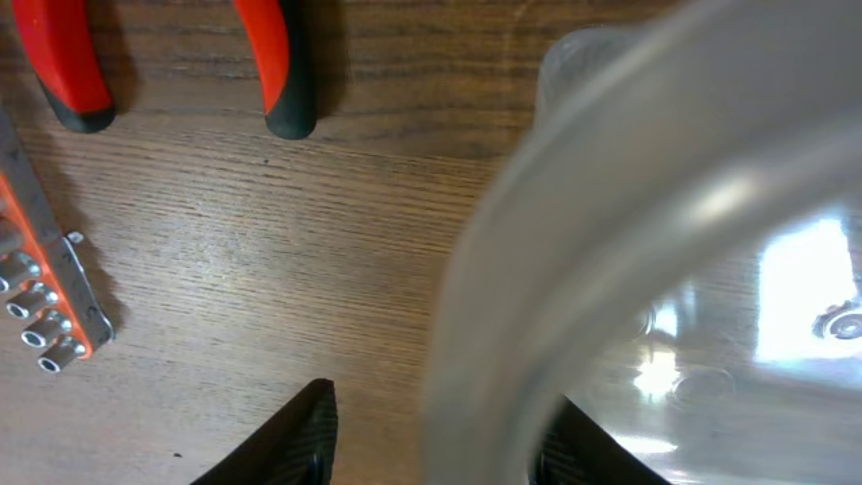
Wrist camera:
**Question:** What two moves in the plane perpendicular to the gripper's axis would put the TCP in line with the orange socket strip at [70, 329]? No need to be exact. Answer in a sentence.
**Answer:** The gripper should go 5 in to the left and 1 in down.

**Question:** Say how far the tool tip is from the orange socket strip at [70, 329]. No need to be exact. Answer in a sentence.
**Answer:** The orange socket strip at [70, 329] is located 6 in from the end effector's fingertips.

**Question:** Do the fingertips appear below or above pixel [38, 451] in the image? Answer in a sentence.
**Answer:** In the image, the fingertips are above pixel [38, 451].

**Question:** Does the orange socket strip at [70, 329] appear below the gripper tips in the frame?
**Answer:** No.

